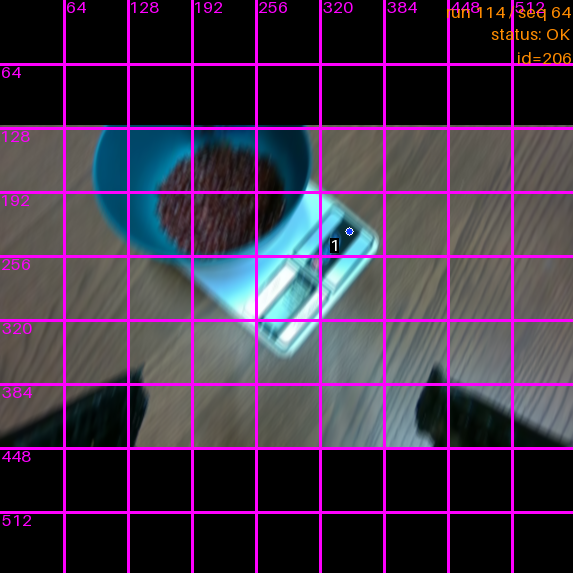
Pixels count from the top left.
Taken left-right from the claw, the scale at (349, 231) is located 6 cm to the right.
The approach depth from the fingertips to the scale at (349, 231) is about 22 cm.
